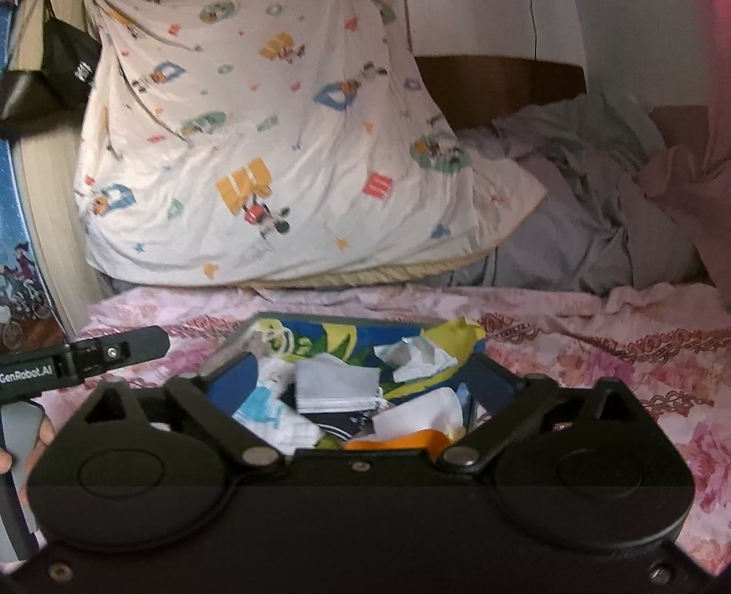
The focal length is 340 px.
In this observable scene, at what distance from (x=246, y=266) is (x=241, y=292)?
0.071 metres

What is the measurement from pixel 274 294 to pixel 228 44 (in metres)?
0.898

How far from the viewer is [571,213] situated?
24.56 inches

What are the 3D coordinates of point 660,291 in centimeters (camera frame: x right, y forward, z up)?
(57.6, 50.8, -0.1)

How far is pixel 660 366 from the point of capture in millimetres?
343

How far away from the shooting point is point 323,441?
1.134ft

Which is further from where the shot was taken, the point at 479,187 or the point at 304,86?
the point at 304,86

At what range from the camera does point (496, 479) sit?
0.052 meters

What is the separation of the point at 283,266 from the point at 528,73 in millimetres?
1259

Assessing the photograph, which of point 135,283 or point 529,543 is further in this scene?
point 135,283

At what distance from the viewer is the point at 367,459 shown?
61 millimetres

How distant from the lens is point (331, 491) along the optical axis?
0.050 metres

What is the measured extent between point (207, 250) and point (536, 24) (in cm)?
154.7

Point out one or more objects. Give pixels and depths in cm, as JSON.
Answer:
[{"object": "grey folded cloth", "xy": [336, 382], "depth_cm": 38.9}, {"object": "big cartoon-print duvet", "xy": [274, 160], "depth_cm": 73.1}, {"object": "pink floral bedspread", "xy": [617, 357], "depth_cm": 38.8}]

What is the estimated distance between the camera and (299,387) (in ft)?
1.237

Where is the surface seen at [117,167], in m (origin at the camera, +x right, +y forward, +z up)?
(-0.715, 0.769, 0.356)

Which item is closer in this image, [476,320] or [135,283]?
[476,320]

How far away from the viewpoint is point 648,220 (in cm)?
58.5
